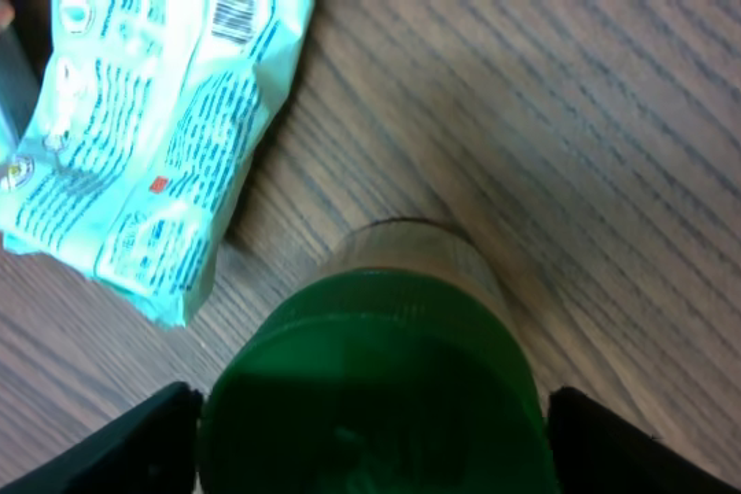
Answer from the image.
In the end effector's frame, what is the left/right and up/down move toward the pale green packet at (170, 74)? left 0.064 m, up 0.062 m
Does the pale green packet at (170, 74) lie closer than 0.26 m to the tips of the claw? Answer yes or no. yes
